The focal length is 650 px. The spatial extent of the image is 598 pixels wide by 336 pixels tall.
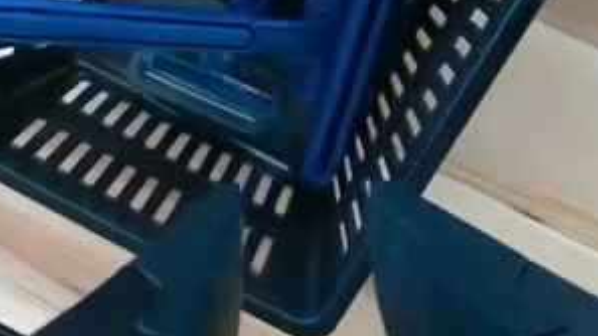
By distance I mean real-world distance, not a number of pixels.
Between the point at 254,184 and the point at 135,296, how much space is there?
0.12 meters

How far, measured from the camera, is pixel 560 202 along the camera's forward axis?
196 millimetres

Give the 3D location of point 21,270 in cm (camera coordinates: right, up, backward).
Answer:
(-10.2, -3.7, -23.6)

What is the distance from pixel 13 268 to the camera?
0.775ft

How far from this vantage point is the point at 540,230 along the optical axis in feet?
0.66

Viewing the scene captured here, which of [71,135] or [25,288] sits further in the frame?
[25,288]

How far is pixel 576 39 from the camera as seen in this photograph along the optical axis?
0.578 feet

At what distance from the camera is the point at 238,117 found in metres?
0.18

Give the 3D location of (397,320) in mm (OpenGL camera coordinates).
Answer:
(13, -21, -93)

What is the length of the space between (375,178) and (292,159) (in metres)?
0.04

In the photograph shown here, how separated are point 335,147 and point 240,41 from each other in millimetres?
42

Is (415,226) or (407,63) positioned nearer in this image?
(415,226)

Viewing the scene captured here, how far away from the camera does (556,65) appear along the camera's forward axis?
0.18 meters

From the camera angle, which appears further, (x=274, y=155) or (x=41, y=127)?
(x=274, y=155)

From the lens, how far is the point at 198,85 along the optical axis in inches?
7.22

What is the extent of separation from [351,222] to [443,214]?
0.233 ft

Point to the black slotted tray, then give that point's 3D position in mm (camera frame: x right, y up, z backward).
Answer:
(224, 165), at (-22, 1, -190)

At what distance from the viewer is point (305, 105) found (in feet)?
0.62
